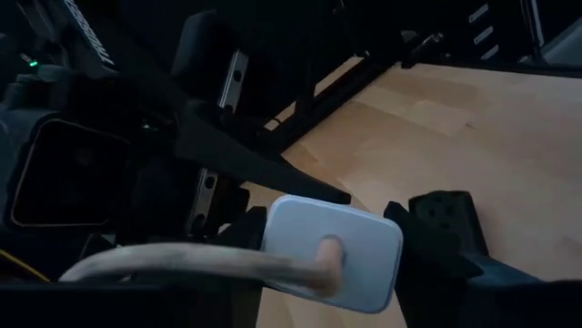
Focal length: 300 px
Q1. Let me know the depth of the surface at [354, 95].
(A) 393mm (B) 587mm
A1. B

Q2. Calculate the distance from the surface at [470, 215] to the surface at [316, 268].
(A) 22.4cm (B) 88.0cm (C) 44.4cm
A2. A

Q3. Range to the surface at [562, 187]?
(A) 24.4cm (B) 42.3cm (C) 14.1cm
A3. A

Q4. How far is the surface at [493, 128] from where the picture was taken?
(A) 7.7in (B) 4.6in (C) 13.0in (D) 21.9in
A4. C

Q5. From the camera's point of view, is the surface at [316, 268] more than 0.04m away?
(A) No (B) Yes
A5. B

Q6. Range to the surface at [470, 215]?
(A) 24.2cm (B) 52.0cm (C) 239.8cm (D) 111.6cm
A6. A

